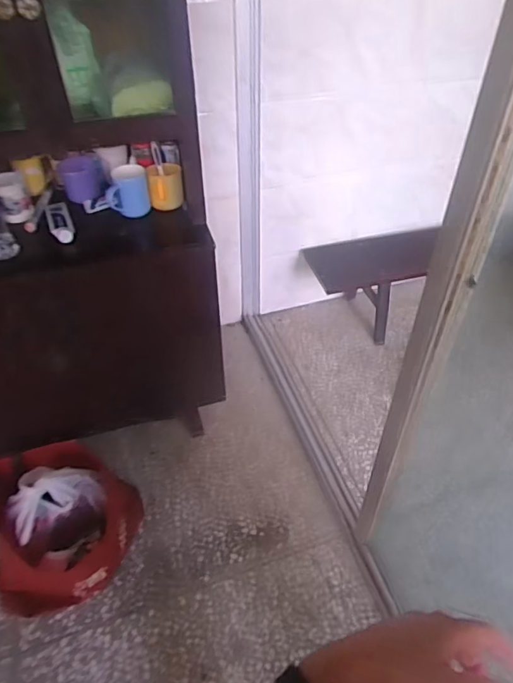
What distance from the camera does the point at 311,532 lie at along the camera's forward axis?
148.0cm

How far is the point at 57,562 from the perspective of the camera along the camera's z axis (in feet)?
4.07

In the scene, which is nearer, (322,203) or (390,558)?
(390,558)

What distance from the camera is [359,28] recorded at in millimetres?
1514

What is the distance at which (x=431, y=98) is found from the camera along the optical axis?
5.525 feet

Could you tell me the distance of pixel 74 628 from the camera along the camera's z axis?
1.25 m

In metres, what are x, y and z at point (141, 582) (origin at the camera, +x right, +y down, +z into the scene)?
(-0.302, 0.632, 1.345)

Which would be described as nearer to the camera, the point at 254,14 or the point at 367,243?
the point at 254,14

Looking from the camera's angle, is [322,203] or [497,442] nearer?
[497,442]

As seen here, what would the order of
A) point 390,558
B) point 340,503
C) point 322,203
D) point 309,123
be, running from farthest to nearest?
point 322,203
point 309,123
point 340,503
point 390,558

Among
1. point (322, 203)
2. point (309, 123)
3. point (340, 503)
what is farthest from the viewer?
point (322, 203)

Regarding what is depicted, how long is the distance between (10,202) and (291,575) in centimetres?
122.0

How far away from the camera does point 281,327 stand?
2.12 metres

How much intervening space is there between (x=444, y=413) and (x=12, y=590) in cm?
137.9

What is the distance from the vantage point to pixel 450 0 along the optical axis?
4.896 feet

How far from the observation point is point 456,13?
1.52 meters

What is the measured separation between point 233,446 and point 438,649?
1308 mm

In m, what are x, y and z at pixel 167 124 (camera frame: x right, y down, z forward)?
(-0.248, -0.604, 1.340)

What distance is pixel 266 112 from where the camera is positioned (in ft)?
5.28

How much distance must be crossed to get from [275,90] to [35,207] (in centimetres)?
84.7

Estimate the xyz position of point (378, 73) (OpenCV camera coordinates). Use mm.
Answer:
(415, -912, 1616)

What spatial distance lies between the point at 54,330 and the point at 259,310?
107.2cm

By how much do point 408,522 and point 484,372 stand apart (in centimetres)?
74.4
